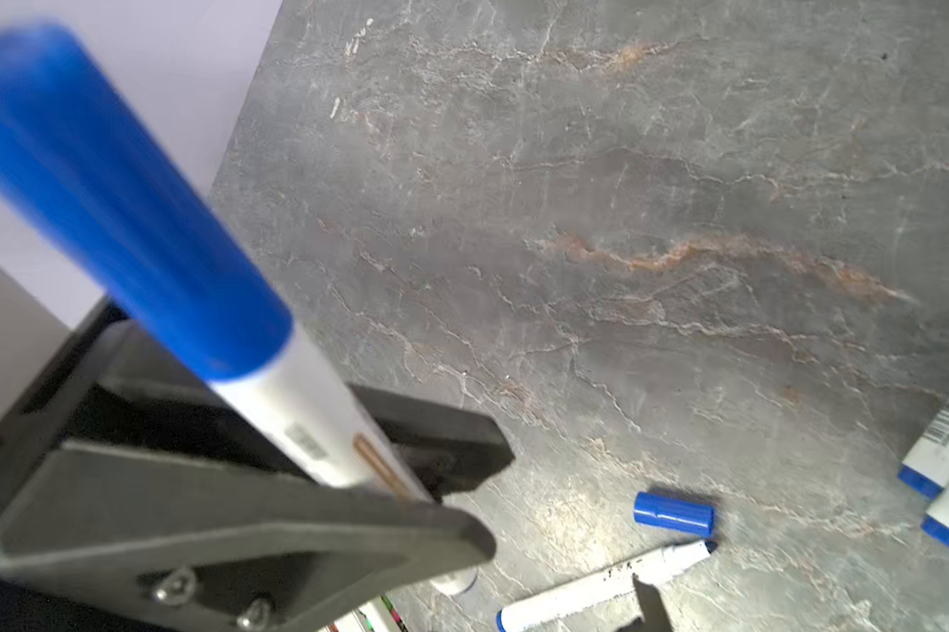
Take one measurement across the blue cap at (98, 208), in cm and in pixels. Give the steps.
Actual size ≈ 1.3 cm
Edges: (62, 249), (157, 144)
Apparent size = √((157 - 62)² + (249 - 144)²) = 142 px
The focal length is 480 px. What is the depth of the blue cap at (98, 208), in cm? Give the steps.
Depth = focal length × actual size / apparent size = 480 × 1.3 / 142 = 4.4 cm
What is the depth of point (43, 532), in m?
0.078
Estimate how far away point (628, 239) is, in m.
0.251
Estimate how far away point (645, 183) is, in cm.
24.9
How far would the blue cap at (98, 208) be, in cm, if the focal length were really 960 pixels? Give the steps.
Depth = focal length × actual size / apparent size = 960 × 1.3 / 142 = 8.8 cm
